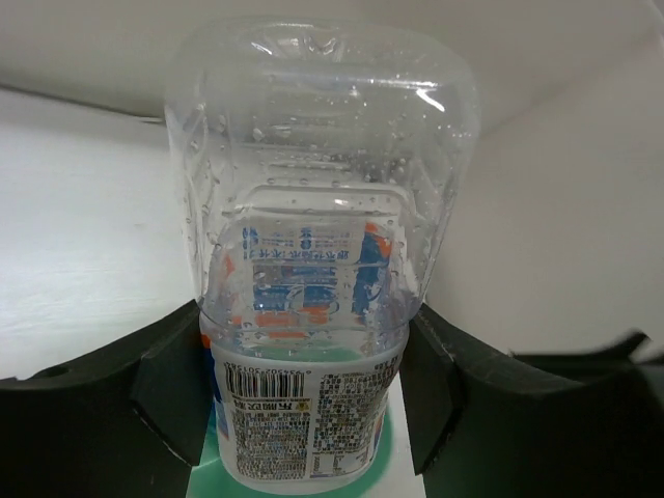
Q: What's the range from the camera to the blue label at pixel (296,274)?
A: About 124 mm from the camera.
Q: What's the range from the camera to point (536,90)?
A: About 743 mm from the camera.
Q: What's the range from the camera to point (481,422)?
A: About 63 mm from the camera.
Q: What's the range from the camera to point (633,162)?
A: About 668 mm from the camera.
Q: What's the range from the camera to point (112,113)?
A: About 586 mm from the camera.
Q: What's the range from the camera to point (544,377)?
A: About 70 mm from the camera.
